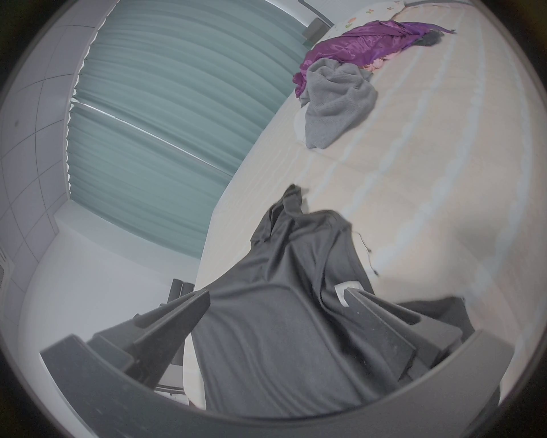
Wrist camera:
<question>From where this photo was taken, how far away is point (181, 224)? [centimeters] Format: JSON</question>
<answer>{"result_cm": 188.2}</answer>
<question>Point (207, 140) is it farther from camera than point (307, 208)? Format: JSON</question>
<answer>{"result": true}</answer>
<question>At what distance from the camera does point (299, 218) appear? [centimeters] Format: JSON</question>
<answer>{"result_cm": 22.5}</answer>
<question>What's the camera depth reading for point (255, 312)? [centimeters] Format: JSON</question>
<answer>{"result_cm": 23.6}</answer>
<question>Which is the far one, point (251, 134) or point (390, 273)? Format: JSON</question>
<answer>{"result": "point (251, 134)"}</answer>
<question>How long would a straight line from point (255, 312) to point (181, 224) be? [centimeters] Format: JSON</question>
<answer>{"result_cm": 207.7}</answer>
